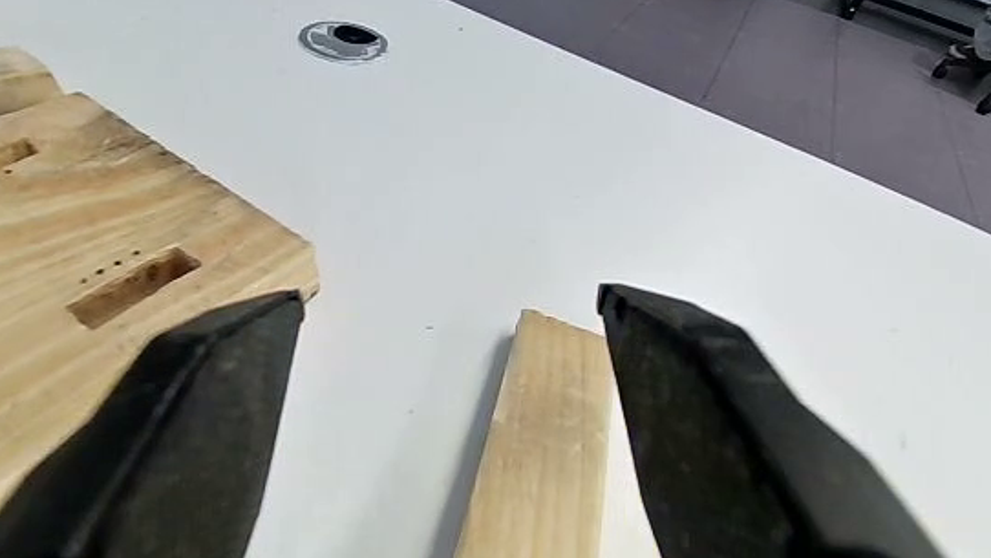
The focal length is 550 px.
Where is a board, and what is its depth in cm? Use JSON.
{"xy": [527, 551], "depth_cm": 12.8}
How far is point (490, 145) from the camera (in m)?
0.28
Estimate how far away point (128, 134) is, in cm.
20.9
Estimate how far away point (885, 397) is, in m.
0.21
